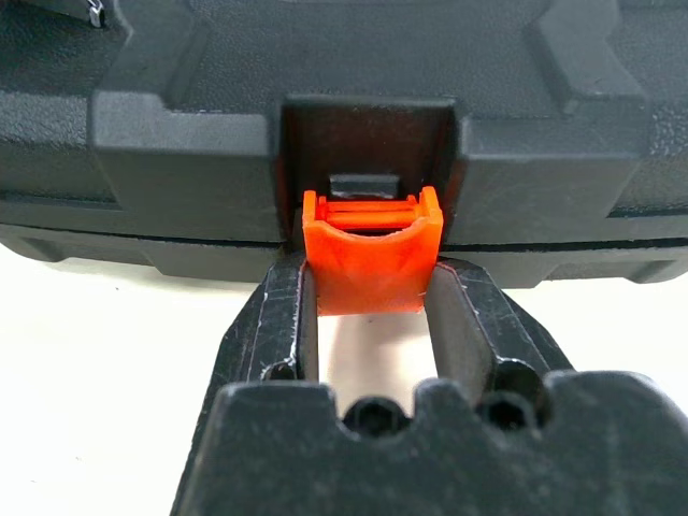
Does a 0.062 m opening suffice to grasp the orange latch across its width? Yes.
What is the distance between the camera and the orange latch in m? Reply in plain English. The z-distance from the camera to the orange latch is 0.090 m.
